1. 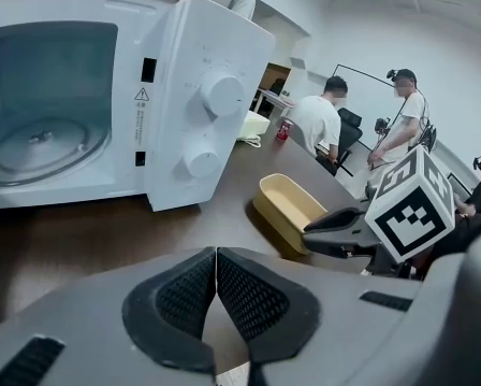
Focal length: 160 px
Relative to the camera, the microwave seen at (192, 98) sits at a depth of 122 mm.
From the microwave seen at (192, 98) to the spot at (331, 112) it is 1532 mm.
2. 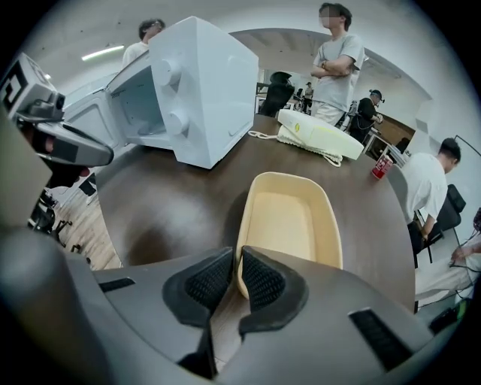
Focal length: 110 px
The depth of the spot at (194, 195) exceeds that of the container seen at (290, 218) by 35 mm.
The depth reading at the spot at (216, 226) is 159 mm.
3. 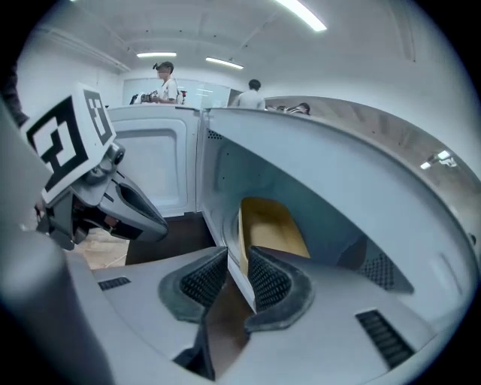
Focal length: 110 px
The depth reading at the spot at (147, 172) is 187 mm.
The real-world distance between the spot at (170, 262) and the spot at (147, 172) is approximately 199 mm.
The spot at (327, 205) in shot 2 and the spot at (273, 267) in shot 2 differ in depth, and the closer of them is the spot at (273, 267) in shot 2.
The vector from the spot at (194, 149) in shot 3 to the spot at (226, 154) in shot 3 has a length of 79 mm.
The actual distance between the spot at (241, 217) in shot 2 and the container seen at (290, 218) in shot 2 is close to 73 mm.
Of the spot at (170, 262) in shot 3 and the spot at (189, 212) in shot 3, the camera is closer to the spot at (170, 262) in shot 3.
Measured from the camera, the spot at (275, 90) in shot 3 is 2931 mm away.
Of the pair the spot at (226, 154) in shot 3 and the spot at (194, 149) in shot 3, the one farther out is the spot at (226, 154) in shot 3.
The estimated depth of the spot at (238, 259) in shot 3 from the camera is 181 mm.
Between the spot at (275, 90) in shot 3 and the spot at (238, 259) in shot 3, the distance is 4554 mm.
